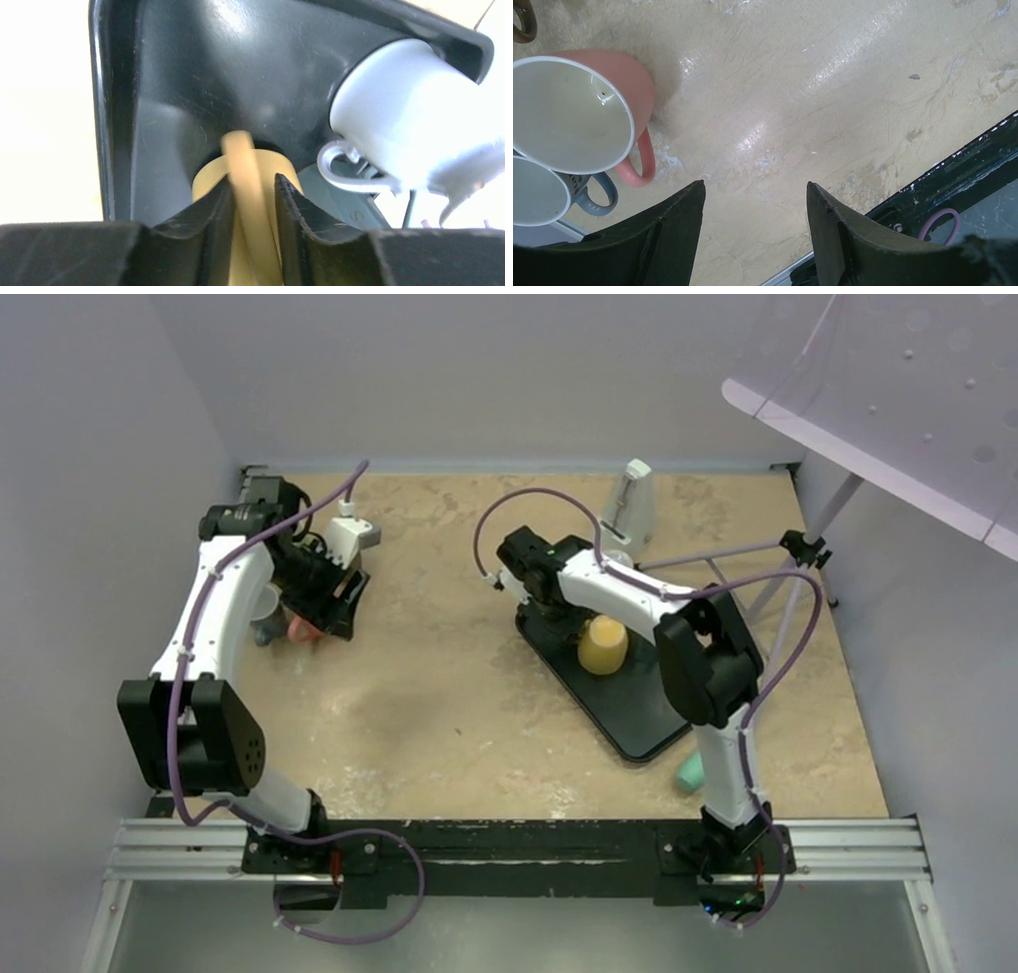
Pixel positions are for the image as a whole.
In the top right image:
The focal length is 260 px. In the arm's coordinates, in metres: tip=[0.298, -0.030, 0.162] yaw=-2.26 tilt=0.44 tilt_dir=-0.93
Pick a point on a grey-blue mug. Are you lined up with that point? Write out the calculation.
Grey-blue mug: at (536, 196)
Where the gripper would land: (746, 112)
Gap right in the image ~ -0.179 m
Gap up in the image ~ -0.044 m
Image right, in the arm's axes = (cos(yaw), sin(yaw)) = (cos(-2.26), sin(-2.26)) = (-0.636, -0.772)
Image up, in the arm's axes = (-sin(yaw), cos(yaw)) = (0.772, -0.636)
Move = gap right * image right + gap up * image up = -0.179 * (-0.636, -0.772) + (-0.044) * (0.772, -0.636) = (0.080, 0.166) m
New position = tip + move = (0.298, -0.030) + (0.080, 0.166) = (0.378, 0.136) m
Distance to move = sqrt(0.080**2 + 0.166**2) = 0.184 m
Lined up (within 0.02 m)? 0.184 >= 0.02, so no
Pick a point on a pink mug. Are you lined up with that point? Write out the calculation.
Pink mug: at (578, 110)
Where the gripper would land: (746, 112)
Gap right in the image ~ -0.144 m
Gap up in the image ~ 0.021 m
Image right, in the arm's axes = (cos(yaw), sin(yaw)) = (cos(-2.26), sin(-2.26)) = (-0.636, -0.772)
Image up, in the arm's axes = (-sin(yaw), cos(yaw)) = (0.772, -0.636)
Move = gap right * image right + gap up * image up = -0.144 * (-0.636, -0.772) + 0.021 * (0.772, -0.636) = (0.108, 0.098) m
New position = tip + move = (0.298, -0.030) + (0.108, 0.098) = (0.406, 0.068) m
Distance to move = sqrt(0.108**2 + 0.098**2) = 0.146 m
Lined up (within 0.02 m)? 0.146 >= 0.02, so no
